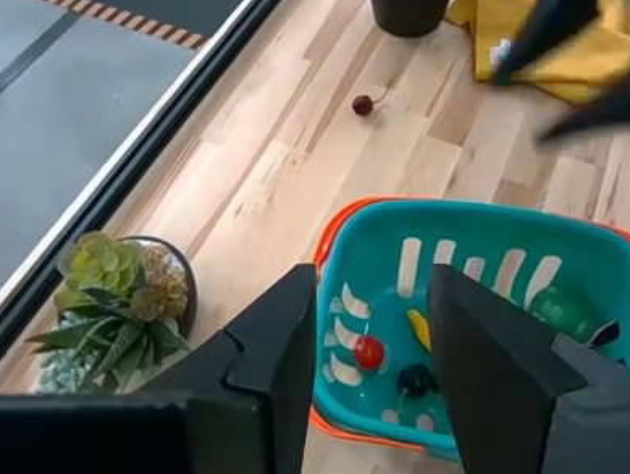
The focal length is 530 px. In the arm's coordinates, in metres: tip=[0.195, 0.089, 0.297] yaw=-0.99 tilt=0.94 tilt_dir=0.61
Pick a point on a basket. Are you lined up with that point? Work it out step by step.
Basket: pixel (525, 249)
Going straight down, the gripper lands at: (370, 473)
Gap right in the image ≈ 0.123 m
Gap up in the image ≈ 0.143 m
Image right, in the arm's axes = (cos(yaw), sin(yaw)) = (cos(-0.99), sin(-0.99)) = (0.549, -0.836)
Image up, in the arm's axes = (-sin(yaw), cos(yaw)) = (0.836, 0.549)
Move = gap right × image right + gap up × image up = 0.123 × (0.549, -0.836) + 0.143 × (0.836, 0.549) = (0.187, -0.024) m
Goal = tip + move = (0.195, 0.089) + (0.187, -0.024) = (0.382, 0.065) m
Distance to move = √(0.187² + (-0.024)²) = 0.189 m
Lined up (within 0.02 m)? 0.189 ≥ 0.02, so no
